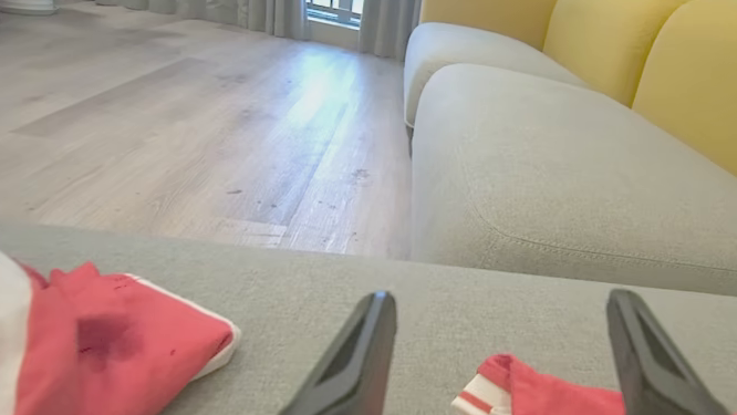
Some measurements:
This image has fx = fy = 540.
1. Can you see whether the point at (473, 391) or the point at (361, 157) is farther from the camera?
The point at (361, 157), by depth.
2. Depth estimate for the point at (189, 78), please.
Its depth is about 2.32m.
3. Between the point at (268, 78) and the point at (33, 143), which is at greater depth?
The point at (268, 78) is deeper.
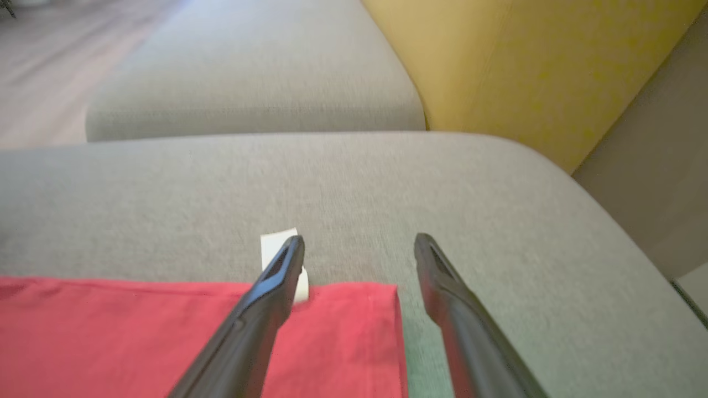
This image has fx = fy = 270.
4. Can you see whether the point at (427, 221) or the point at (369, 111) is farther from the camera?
The point at (369, 111), by depth.
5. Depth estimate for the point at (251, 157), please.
Its depth is about 0.26m.
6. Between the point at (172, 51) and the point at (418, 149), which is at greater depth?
The point at (172, 51) is deeper.
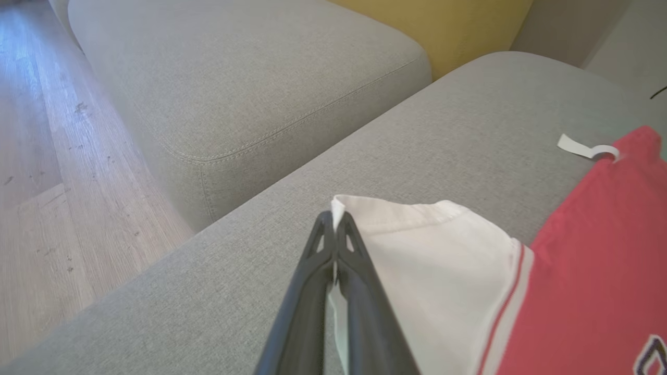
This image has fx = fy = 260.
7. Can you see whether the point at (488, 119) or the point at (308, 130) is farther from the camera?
The point at (308, 130), by depth.
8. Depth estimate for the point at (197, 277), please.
Its depth is about 0.21m.
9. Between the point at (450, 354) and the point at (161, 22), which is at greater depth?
The point at (161, 22) is deeper.
